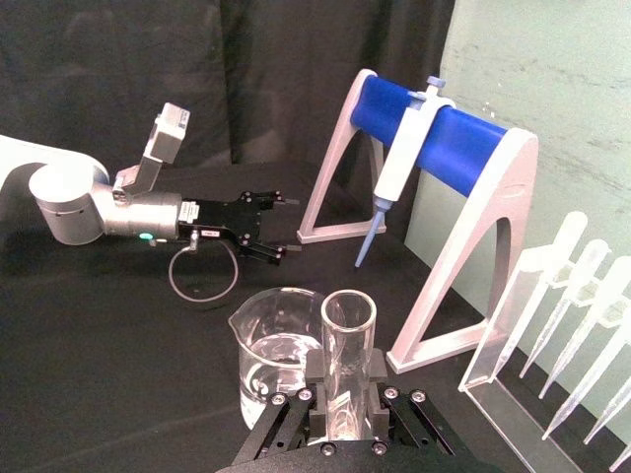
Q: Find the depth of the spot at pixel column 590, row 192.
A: around 66.0 cm
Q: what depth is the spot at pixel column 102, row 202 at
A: around 42.6 cm
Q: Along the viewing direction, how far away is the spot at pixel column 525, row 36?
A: around 72.4 cm
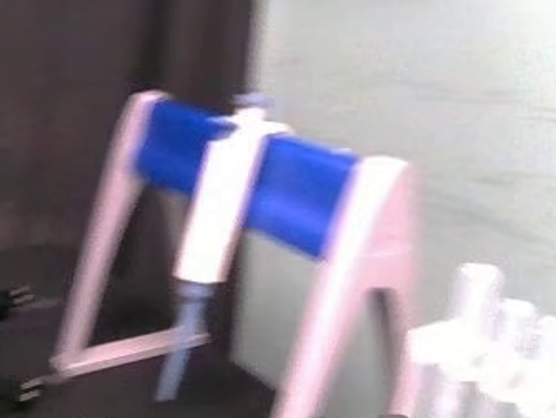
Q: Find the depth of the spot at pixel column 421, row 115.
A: around 84.9 cm
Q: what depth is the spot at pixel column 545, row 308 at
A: around 75.7 cm
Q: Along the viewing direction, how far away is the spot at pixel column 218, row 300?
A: around 111.9 cm
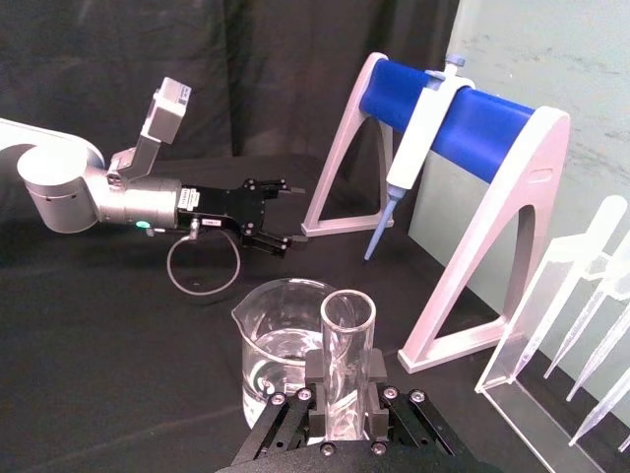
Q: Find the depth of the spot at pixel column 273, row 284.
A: around 33.4 cm
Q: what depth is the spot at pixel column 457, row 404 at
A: around 38.9 cm
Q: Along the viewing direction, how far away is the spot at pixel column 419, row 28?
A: around 82.0 cm
